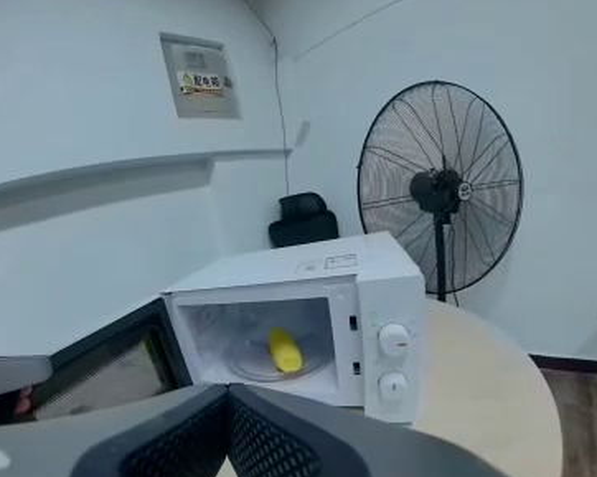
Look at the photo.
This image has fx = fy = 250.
Seen from the camera, the turntable seen at (248, 368) lies at a depth of 470 millimetres.
Point (279, 131) sits deeper in the scene than point (66, 388), by 1480 millimetres.
Measured from the camera, the farther of the yellow corn seen at (284, 349) and the white microwave seen at (363, 286) is the yellow corn.
Between point (177, 50) and point (94, 137), the one more in the foreground is point (94, 137).
Measured from the camera, point (386, 61) is 1328 millimetres away.
In camera coordinates, point (139, 83) has a depth of 966 millimetres.
From the lens, point (357, 56) is about 1414 millimetres away.
